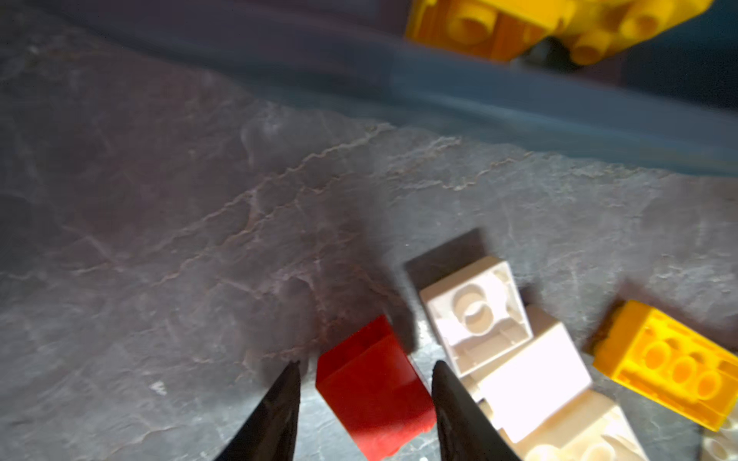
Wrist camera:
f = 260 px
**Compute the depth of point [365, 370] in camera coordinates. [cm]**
8.7 cm.

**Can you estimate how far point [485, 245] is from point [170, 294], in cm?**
12.0 cm.

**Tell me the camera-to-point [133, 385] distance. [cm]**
9.6 cm.

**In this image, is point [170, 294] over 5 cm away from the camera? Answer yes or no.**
Yes.

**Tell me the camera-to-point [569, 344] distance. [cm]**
9.7 cm.

